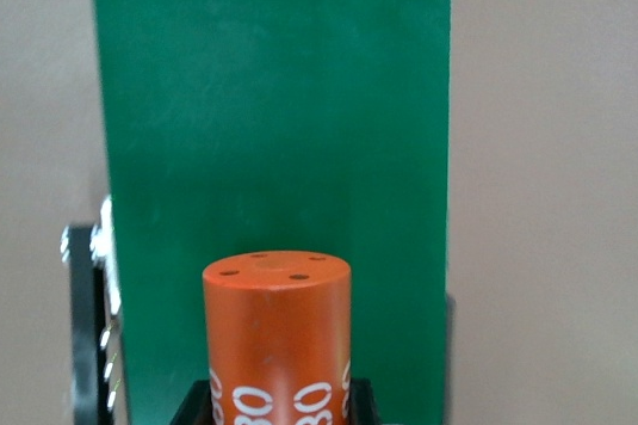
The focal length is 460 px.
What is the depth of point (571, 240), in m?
0.315
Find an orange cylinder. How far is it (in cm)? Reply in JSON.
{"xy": [277, 305], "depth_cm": 12.5}
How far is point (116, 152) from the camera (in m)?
0.180
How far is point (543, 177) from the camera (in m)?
0.304
